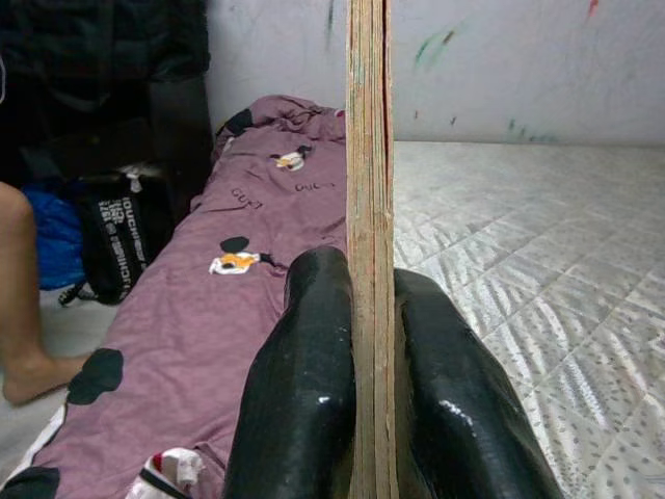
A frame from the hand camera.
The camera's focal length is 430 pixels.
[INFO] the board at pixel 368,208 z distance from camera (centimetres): 8.0
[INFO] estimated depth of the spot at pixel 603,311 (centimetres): 66.8
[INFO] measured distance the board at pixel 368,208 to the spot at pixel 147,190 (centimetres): 124.3
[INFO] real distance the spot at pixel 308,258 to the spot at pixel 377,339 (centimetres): 2.8
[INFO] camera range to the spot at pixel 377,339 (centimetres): 7.3
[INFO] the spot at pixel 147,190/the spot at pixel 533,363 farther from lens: spot at pixel 147,190
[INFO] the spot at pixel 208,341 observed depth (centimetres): 59.8
